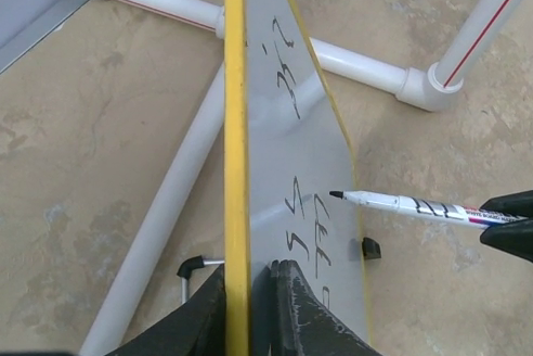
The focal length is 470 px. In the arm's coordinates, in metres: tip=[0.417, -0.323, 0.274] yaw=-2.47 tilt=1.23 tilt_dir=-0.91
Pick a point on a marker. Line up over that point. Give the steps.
Marker: at (438, 212)
Where the gripper would land: (259, 268)
Gap right in the picture ≈ 0.092 m
Gap up in the picture ≈ 0.048 m
Picture right, in the arm's axes = (cos(yaw), sin(yaw)) = (cos(-2.47), sin(-2.47)) = (-0.783, -0.622)
Picture up, in the arm's axes = (-sin(yaw), cos(yaw)) = (0.622, -0.783)
Move = gap right * picture right + gap up * picture up = 0.092 * (-0.783, -0.622) + 0.048 * (0.622, -0.783) = (-0.042, -0.095) m
Goal = tip + move = (0.417, -0.323) + (-0.042, -0.095) = (0.375, -0.418) m
Length of the move = sqrt((-0.042)^2 + (-0.095)^2) = 0.104 m
Lined up before moving (within 0.02 m)? 0.104 >= 0.02, so no
